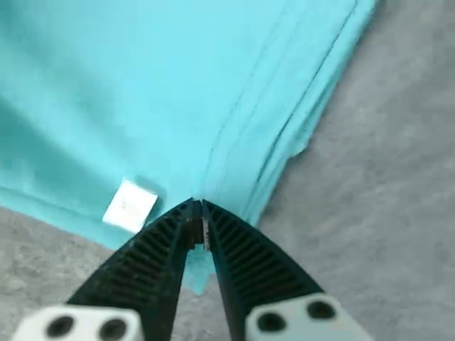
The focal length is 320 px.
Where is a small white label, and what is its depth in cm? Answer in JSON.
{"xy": [130, 206], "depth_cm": 14.7}
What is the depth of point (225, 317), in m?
0.176
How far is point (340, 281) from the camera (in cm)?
17.2
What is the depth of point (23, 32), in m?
0.125
